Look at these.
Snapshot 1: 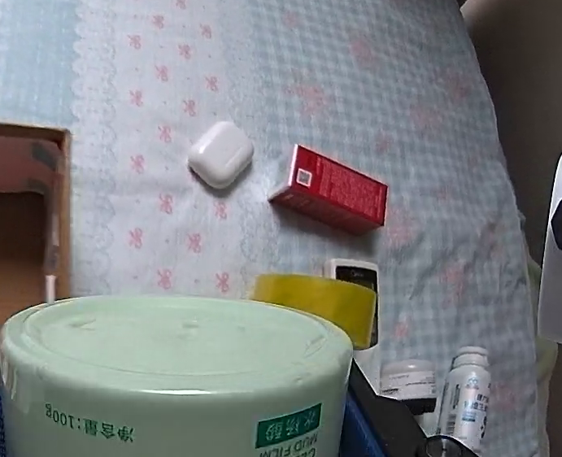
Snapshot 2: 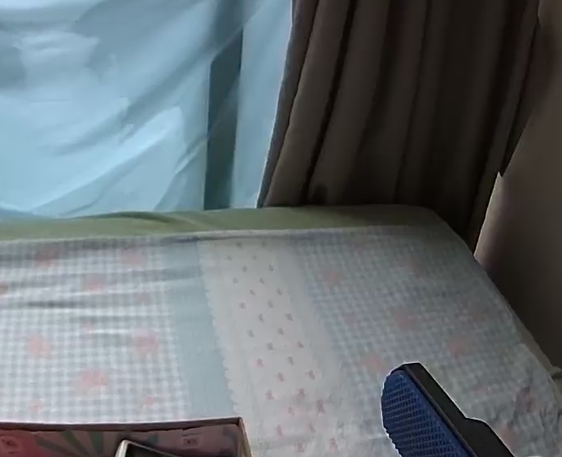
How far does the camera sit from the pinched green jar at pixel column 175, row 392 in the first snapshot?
6.9 cm.
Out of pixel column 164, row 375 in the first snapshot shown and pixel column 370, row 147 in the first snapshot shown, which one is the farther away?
Pixel column 370, row 147 in the first snapshot shown.
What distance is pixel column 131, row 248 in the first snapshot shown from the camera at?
40.0 cm.
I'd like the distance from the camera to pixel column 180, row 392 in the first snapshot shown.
6.9 cm.
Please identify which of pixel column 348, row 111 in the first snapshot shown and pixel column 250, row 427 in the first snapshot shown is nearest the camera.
Pixel column 250, row 427 in the first snapshot shown.
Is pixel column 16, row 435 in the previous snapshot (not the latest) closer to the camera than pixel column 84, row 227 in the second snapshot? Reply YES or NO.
YES.
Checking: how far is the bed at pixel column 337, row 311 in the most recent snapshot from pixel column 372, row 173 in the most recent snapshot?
40.2 cm.
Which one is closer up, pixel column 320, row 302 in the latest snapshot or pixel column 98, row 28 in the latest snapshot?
Pixel column 320, row 302 in the latest snapshot.
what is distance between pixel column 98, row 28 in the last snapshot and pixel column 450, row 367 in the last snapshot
104.0 cm.
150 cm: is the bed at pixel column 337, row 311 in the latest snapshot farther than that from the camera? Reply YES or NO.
NO.
